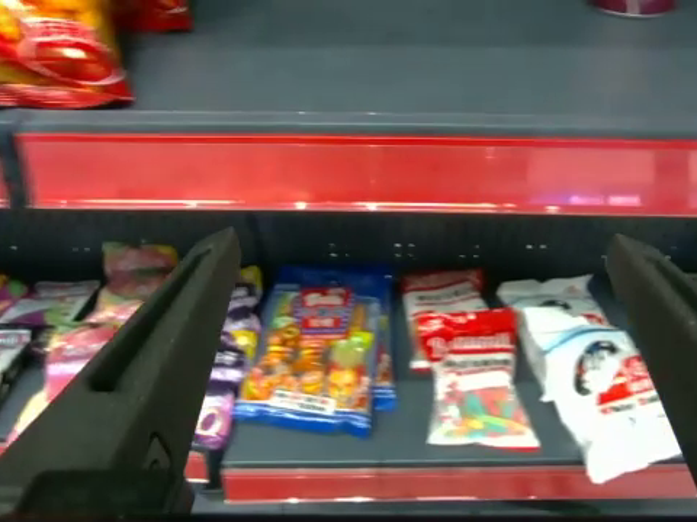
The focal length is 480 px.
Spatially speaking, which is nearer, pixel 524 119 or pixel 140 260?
pixel 524 119

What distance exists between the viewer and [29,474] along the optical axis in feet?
0.223

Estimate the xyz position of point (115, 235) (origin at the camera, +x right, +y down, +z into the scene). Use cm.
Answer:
(-28.8, -3.1, 62.9)

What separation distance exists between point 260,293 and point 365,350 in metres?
0.157

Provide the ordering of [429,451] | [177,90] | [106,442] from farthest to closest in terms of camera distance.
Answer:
[429,451] → [177,90] → [106,442]

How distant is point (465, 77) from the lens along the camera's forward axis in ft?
0.854

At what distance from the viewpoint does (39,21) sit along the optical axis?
0.799 ft

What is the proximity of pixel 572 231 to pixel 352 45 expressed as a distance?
383 mm

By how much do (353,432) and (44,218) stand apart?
464 millimetres

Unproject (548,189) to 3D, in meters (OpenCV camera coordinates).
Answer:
(0.094, -0.034, 0.218)

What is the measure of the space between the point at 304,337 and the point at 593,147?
0.381 metres

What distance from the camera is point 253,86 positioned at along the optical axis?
265 mm

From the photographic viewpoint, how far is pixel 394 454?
1.521 ft

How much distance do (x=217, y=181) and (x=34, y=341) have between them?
45.7cm

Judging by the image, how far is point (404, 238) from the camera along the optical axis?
1.912 feet

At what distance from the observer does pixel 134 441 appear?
0.076 meters

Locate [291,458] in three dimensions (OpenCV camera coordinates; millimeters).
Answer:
(-54, 194, 472)

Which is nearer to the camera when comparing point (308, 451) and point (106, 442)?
point (106, 442)

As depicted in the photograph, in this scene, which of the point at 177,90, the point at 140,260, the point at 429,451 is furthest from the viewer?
the point at 140,260

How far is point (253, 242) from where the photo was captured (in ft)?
1.993

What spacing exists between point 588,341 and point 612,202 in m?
0.301

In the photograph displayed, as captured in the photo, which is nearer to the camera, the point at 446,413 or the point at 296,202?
the point at 296,202

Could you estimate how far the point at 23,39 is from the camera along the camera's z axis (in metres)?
0.244
